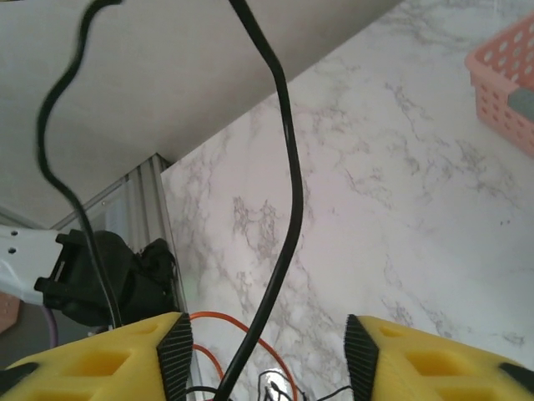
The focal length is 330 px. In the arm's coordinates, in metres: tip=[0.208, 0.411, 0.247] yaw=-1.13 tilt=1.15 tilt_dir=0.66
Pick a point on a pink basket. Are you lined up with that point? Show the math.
Pink basket: at (499, 64)
Where the gripper would land if it went straight down: below the picture
Offset right in the picture: about 0.165 m
Offset up in the picture: about 0.273 m
Picture right, in the arm's axes = (cos(yaw), sin(yaw)) = (cos(-1.13), sin(-1.13)) = (0.427, -0.904)
Picture up, in the arm's axes = (-sin(yaw), cos(yaw)) = (0.904, 0.427)
Move = offset right * picture right + offset up * picture up = 0.165 * (0.427, -0.904) + 0.273 * (0.904, 0.427) = (0.317, -0.033) m
Goal = tip + move = (0.208, 0.411) + (0.317, -0.033) = (0.525, 0.378) m
Distance to move = sqrt(0.317^2 + (-0.033)^2) = 0.319 m
Lined up (within 0.02 m)? 0.319 >= 0.02, so no
